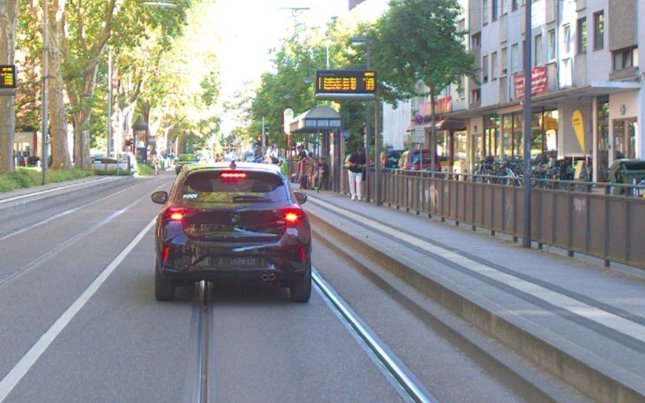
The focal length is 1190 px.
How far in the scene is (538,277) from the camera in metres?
12.3

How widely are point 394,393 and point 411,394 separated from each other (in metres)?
0.12

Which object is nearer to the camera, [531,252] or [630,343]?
[630,343]

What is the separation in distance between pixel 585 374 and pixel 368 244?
998 centimetres

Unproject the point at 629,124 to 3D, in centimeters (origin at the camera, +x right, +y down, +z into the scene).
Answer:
(1011, -246, 4041)

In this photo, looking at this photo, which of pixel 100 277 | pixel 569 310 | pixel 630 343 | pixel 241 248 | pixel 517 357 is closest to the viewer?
pixel 630 343

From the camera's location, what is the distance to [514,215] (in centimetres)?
1891

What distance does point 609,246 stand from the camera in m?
14.5

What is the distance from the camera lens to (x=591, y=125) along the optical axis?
4773 centimetres

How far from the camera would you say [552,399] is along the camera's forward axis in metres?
7.43

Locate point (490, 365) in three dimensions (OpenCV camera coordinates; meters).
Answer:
(1.22, 1.13, 8.85)

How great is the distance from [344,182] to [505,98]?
1715 cm

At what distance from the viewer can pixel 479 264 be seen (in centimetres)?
1369

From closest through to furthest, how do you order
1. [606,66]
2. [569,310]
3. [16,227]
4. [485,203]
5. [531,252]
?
[569,310]
[531,252]
[485,203]
[16,227]
[606,66]

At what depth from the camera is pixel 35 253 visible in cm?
1848

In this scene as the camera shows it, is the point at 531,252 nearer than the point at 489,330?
No

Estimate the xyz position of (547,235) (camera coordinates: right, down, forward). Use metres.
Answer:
(3.13, 0.45, 16.97)

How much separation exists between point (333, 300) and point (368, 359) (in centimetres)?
373

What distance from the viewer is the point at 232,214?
39.8 ft

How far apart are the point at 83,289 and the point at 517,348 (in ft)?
20.3

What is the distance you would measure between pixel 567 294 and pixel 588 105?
3801cm

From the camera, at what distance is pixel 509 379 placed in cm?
826

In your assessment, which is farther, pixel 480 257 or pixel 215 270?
pixel 480 257
